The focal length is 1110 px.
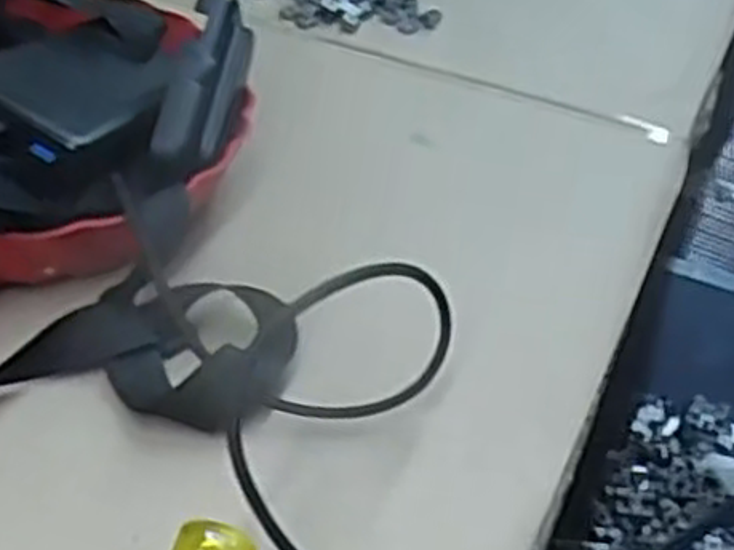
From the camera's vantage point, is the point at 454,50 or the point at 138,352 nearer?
the point at 138,352

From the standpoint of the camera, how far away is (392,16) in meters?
0.780

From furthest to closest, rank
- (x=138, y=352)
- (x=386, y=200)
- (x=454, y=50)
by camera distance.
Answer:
(x=454, y=50)
(x=386, y=200)
(x=138, y=352)

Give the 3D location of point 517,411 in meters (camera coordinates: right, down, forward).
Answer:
(0.096, 0.087, 0.705)

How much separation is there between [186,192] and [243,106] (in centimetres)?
10.0

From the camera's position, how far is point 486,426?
70.5cm

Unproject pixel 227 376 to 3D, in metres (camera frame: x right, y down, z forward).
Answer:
(-0.058, 0.043, 0.463)

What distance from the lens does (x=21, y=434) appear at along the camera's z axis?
1.508 ft

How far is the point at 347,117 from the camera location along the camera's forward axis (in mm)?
663

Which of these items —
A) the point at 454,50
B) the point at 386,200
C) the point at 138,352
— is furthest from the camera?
the point at 454,50

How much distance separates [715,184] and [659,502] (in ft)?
1.407

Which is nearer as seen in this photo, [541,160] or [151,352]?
[151,352]

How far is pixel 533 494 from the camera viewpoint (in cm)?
71.4

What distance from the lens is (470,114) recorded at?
2.258 feet

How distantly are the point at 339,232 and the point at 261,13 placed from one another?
8.21 inches

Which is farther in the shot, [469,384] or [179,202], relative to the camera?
[469,384]

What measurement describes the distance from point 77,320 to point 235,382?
0.077m

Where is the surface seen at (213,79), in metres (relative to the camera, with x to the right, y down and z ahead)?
(-0.077, -0.097, 0.563)

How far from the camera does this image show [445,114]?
0.683 metres

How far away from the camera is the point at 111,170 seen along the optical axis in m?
0.534

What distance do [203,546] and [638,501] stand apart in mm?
530

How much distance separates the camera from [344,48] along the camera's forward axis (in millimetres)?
728

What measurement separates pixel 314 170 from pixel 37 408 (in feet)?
0.774
